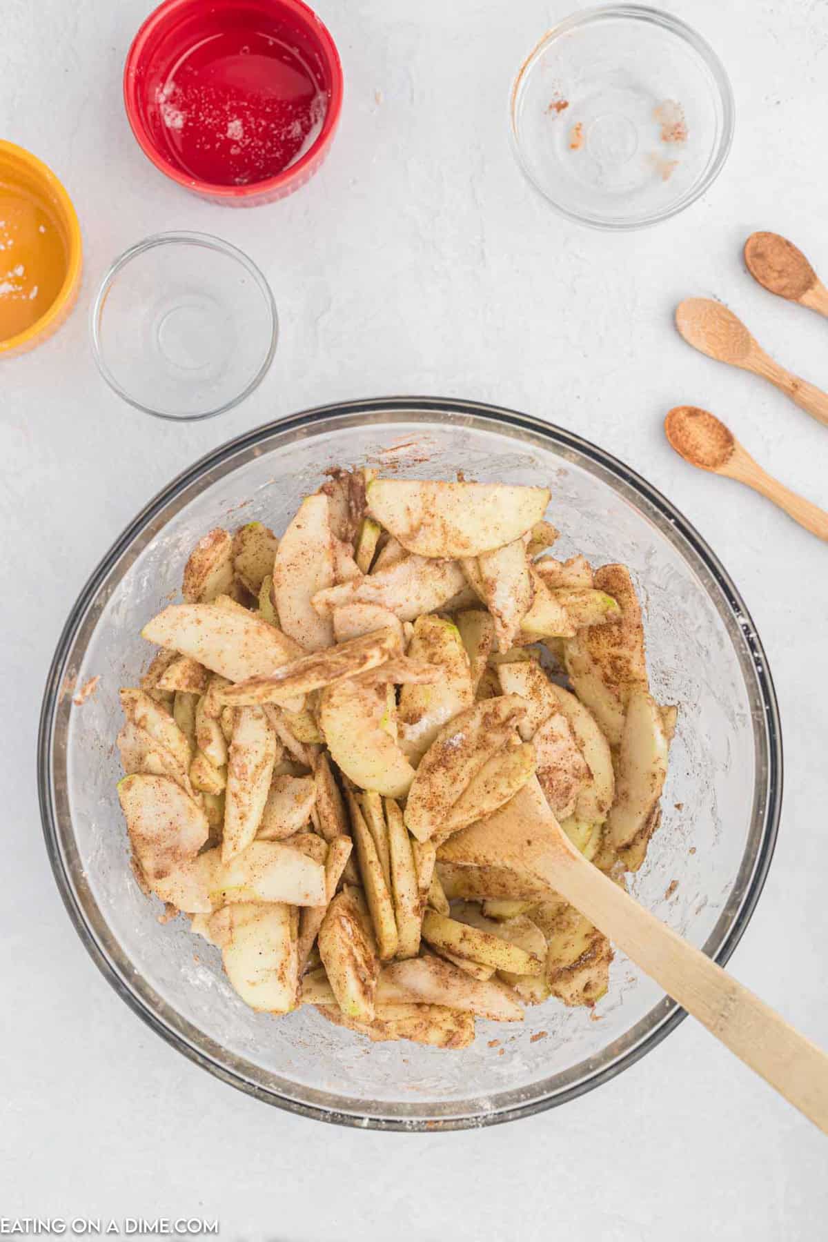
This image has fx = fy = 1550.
Query: Does the small empty glass bowl at pixel (183, 327) fit in 3.7 centimeters of space side to side? Answer yes or no.
Result: No
Query: I'm curious how wide the sliced apple at pixel (455, 515) is.
Result: ~2.5 centimeters
Query: For a two-finger grasp, how wide is the glass mixing bowl at pixel (669, 881)?
Result: ~26.9 centimeters
Query: What's the span of the sliced apple at pixel (455, 515) along its longest direction?
Result: ~6.0 centimeters
Query: Give your best guess for how wide the bowl rim at pixel (428, 415) is.
Result: ~26.5 centimeters
